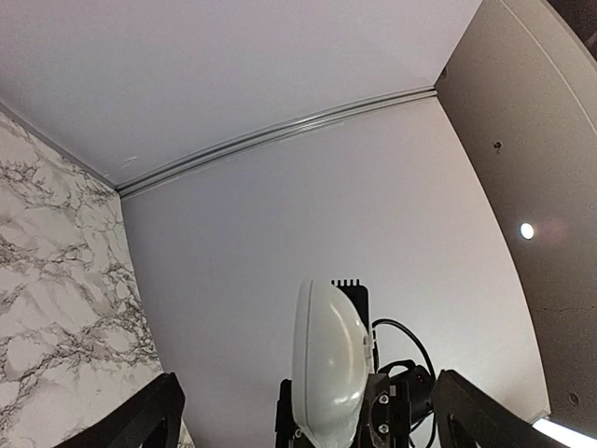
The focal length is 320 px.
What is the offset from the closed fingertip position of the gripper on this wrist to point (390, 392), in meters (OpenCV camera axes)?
(0.066, 0.074, 0.126)

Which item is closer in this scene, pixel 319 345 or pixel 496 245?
pixel 319 345

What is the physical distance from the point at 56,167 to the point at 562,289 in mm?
2521

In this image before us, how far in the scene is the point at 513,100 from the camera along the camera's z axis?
1.564 meters

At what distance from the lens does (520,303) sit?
2.328ft

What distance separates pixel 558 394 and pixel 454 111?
8.061 ft

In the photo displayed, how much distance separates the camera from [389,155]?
31.64 inches

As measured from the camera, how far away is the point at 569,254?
1.482 meters

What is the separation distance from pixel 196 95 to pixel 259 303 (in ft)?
1.559

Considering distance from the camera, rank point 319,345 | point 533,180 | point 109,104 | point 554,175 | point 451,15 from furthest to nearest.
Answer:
point 533,180 → point 554,175 → point 451,15 → point 109,104 → point 319,345

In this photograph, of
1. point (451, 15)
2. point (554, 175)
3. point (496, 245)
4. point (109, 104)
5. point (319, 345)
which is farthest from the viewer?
point (554, 175)

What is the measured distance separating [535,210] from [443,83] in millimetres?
1233

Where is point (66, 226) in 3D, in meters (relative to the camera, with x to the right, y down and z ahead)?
(-0.424, -0.008, 0.453)

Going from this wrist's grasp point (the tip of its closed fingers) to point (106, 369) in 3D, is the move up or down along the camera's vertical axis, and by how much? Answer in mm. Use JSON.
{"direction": "down", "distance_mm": 182}

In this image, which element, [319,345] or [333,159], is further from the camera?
[333,159]

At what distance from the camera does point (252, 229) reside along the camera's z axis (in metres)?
0.753

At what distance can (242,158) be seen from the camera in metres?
0.798

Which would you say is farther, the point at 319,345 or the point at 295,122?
the point at 295,122

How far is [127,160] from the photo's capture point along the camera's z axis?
661 mm

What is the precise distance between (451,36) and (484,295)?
0.663 meters

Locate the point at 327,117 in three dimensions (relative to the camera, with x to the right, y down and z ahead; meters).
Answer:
(0.063, -0.305, 0.811)

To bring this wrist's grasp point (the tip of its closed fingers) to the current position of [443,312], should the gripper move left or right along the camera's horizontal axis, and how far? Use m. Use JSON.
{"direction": "right", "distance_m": 0.342}

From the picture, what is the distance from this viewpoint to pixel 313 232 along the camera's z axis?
2.469ft

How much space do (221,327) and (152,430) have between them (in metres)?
0.659

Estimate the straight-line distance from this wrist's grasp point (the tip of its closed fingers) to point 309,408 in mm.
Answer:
24

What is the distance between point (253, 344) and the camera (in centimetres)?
68.7

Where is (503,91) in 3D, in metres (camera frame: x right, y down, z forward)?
(1.279, -0.897, 1.614)
